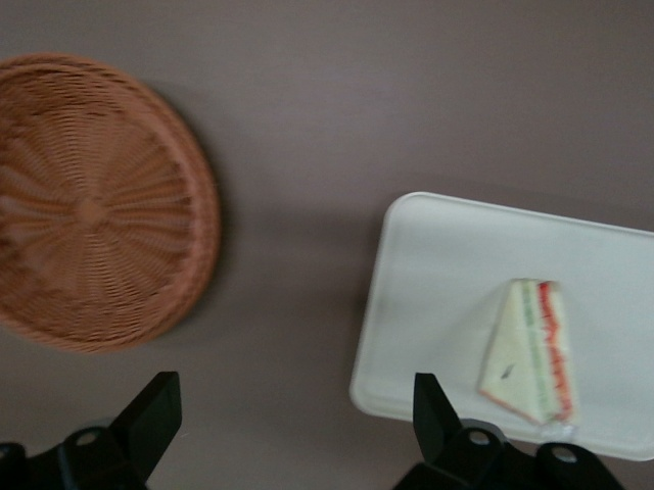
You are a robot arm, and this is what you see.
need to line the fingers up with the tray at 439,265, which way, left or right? Easy: right.
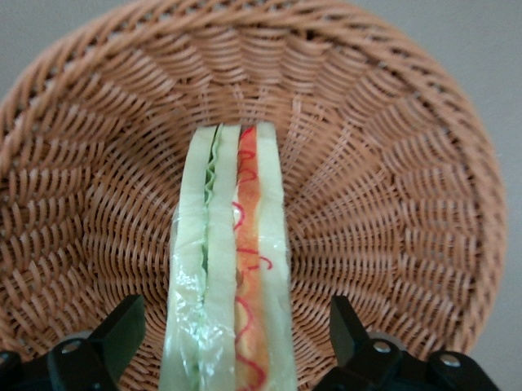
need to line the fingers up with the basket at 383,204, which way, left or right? Easy: right.
